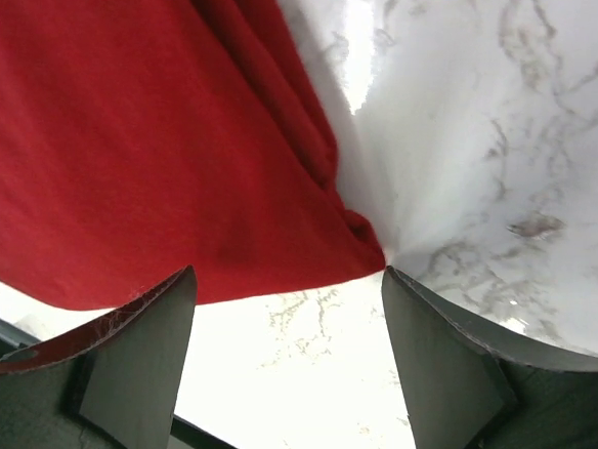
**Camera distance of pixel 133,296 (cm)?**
Maybe 20.1 cm.

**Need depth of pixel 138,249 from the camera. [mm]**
Approximately 177 mm.

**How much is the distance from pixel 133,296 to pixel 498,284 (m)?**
I'd say 0.166 m.

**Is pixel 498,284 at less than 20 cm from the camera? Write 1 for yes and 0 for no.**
1

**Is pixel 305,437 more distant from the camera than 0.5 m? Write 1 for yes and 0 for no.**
0

